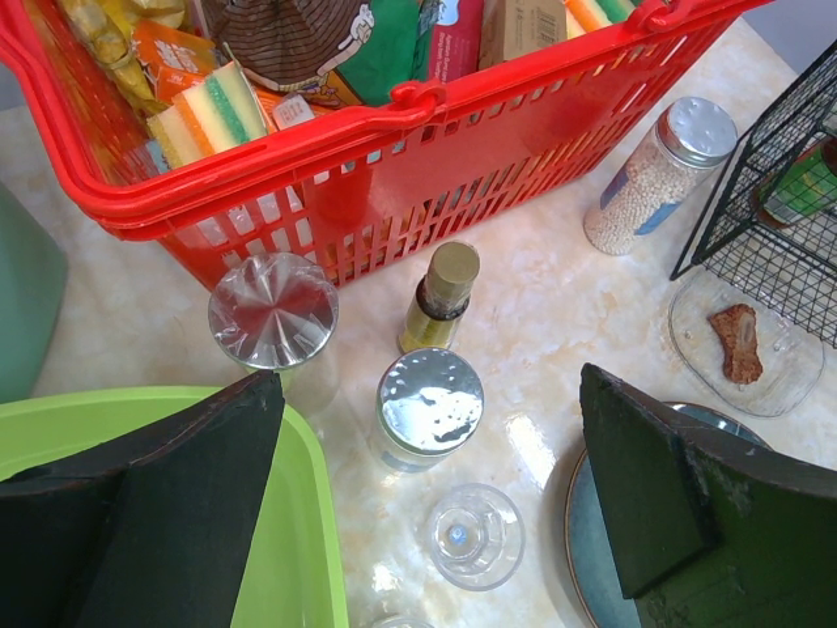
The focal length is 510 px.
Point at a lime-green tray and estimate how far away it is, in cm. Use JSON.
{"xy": [292, 588], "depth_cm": 35.4}
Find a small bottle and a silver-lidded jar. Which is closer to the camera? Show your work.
Small bottle: at (442, 293), depth ≈ 31.1 cm
Silver-lidded jar: at (432, 398), depth ≈ 27.3 cm
Comparison: 27.3 < 31.1
Answer: silver-lidded jar
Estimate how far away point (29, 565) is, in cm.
5.9
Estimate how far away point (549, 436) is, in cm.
42.6
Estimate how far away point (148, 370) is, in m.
0.404
